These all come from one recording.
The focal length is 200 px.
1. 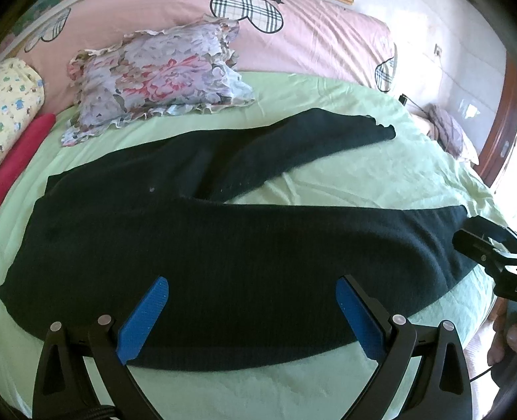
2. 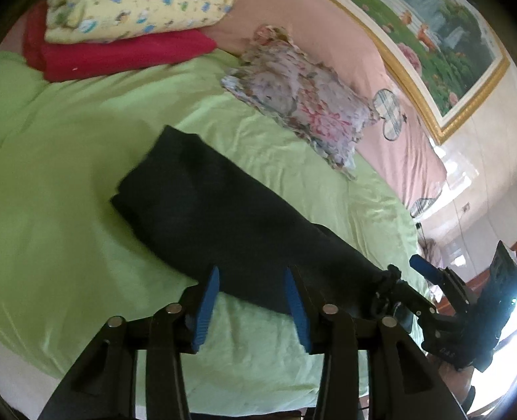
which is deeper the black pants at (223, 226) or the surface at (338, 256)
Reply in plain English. That's the surface at (338, 256).
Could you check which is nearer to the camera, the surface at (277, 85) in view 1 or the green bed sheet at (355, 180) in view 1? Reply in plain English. The green bed sheet at (355, 180) in view 1 is closer to the camera.
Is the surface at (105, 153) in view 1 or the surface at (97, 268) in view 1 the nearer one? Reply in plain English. The surface at (97, 268) in view 1 is closer.
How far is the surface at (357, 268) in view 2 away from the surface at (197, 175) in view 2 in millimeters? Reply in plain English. Looks like 262 mm.
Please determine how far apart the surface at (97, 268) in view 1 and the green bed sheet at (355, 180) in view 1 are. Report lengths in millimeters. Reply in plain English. It's about 324 mm.
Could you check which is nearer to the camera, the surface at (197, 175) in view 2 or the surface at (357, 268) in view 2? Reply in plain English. The surface at (197, 175) in view 2 is nearer.
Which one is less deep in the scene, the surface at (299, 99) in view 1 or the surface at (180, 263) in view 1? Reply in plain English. That would be the surface at (180, 263) in view 1.
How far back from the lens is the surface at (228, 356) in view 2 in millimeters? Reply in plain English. The camera is 138 mm from the surface at (228, 356) in view 2.
